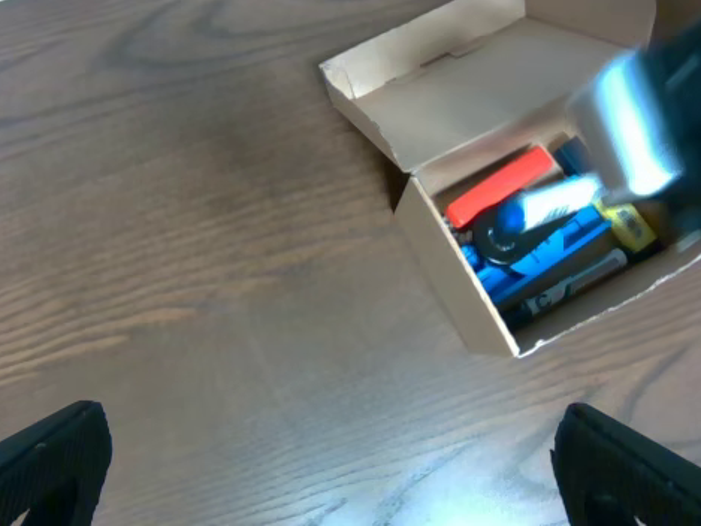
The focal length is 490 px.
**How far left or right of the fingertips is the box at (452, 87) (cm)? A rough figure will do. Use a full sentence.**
Taken left-right from the claw, the box at (452, 87) is located 10 centimeters to the right.

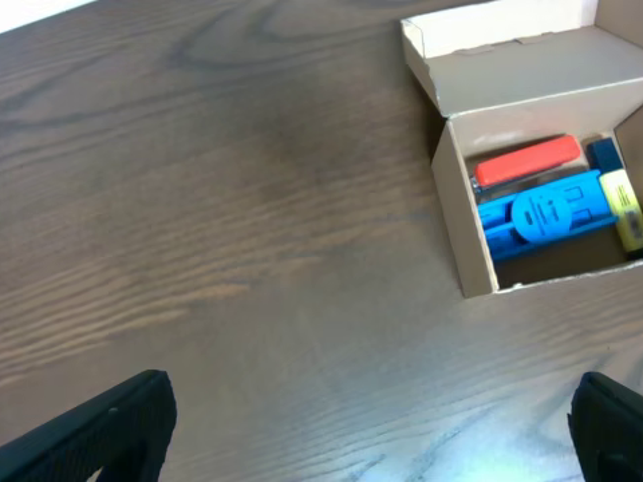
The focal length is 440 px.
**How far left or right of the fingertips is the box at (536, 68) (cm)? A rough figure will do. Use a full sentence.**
Taken left-right from the claw, the box at (536, 68) is located 14 centimeters to the right.

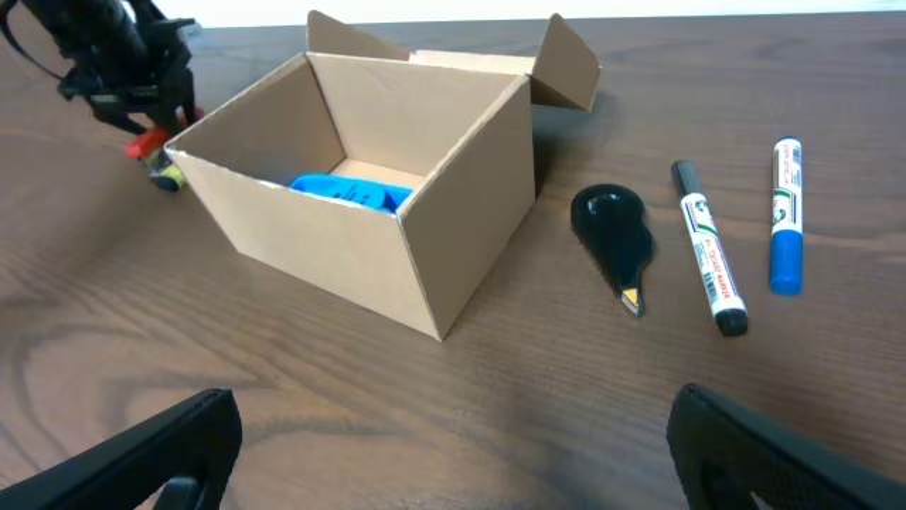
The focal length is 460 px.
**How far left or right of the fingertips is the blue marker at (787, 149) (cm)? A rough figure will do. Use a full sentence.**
Taken left-right from the claw, the blue marker at (787, 149) is located 23 centimeters to the right.

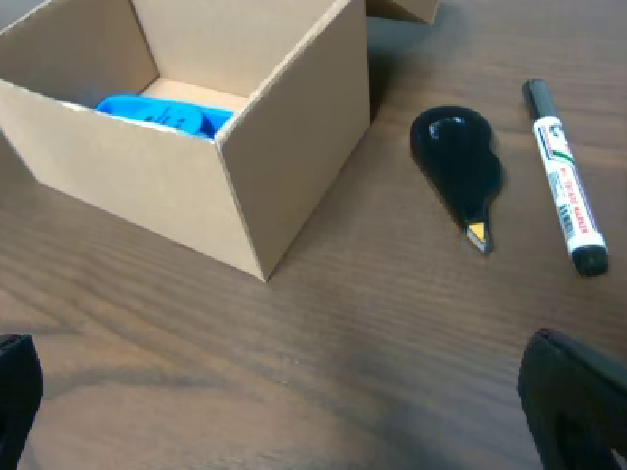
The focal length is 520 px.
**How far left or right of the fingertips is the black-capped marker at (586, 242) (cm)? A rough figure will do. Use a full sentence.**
Taken left-right from the claw, the black-capped marker at (586, 242) is located 14 centimeters to the right.

